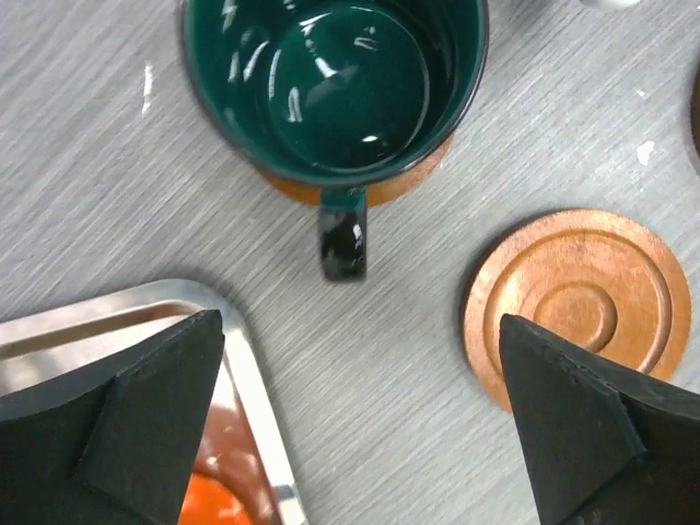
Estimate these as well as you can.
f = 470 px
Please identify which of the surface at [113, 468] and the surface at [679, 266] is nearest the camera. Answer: the surface at [113, 468]
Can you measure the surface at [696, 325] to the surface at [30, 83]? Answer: around 0.351 m
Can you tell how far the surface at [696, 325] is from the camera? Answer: around 0.230 m
